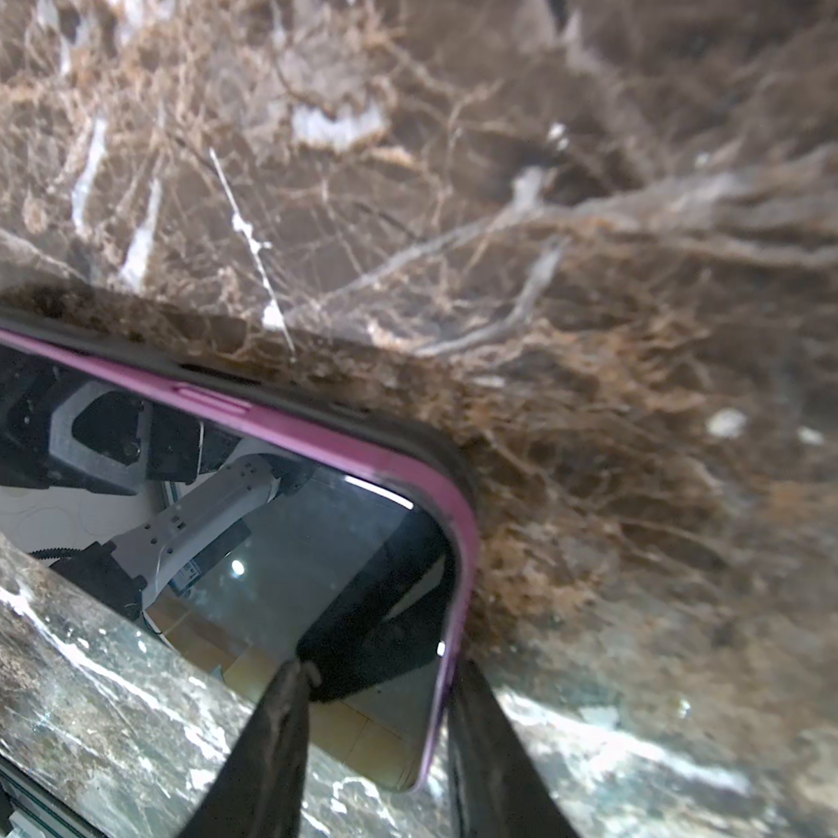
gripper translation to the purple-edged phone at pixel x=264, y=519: Left: 2.0 centimetres / up: 3.2 centimetres / forward: 0.9 centimetres
